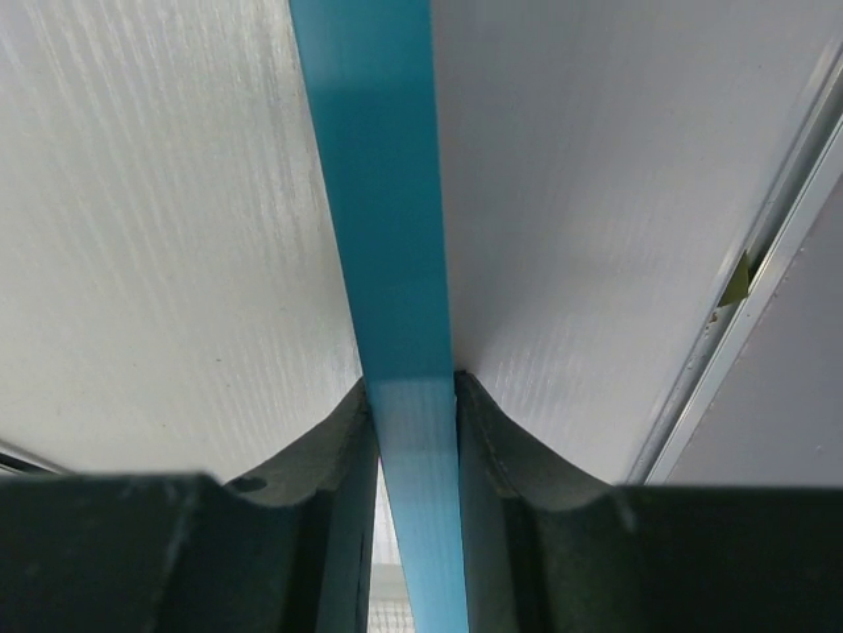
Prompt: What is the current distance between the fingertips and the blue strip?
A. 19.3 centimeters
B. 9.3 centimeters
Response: B

